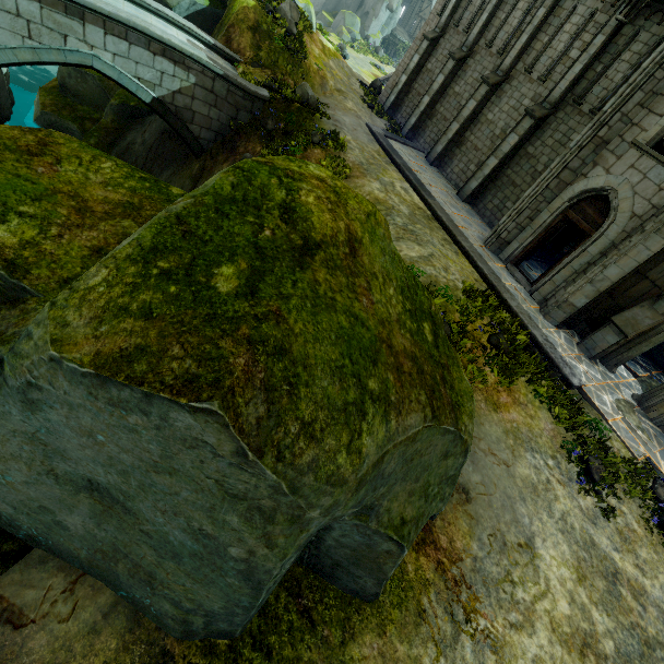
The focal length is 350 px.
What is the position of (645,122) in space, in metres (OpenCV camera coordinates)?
(9.44, -6.29, 10.44)

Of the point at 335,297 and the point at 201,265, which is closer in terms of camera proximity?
the point at 201,265

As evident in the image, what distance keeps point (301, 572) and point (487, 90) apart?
67.6 feet

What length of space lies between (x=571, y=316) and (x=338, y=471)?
12635 mm

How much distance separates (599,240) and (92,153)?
44.9 feet

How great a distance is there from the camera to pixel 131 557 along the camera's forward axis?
3.25 m

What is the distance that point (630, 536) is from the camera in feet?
24.6

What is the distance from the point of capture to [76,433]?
2.67 meters

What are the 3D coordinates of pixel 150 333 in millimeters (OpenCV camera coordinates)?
(-1281, 11, 2465)

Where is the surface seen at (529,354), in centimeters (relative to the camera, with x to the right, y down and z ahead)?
(548, 62, 972)

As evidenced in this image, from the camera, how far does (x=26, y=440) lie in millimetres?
2910

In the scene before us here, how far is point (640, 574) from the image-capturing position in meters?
6.96

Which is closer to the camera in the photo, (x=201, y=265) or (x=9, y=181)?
(x=201, y=265)

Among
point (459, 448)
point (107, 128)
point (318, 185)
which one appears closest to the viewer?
point (318, 185)

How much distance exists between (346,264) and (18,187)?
12.2 ft

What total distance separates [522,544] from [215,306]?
6812mm

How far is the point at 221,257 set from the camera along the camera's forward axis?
9.40 feet

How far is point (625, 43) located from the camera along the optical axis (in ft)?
41.6

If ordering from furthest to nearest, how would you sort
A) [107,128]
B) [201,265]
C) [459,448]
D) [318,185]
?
[107,128], [459,448], [318,185], [201,265]

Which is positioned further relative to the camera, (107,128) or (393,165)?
(107,128)

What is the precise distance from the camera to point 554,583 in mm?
5970

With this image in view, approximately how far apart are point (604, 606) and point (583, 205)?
450 inches

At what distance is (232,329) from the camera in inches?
98.7
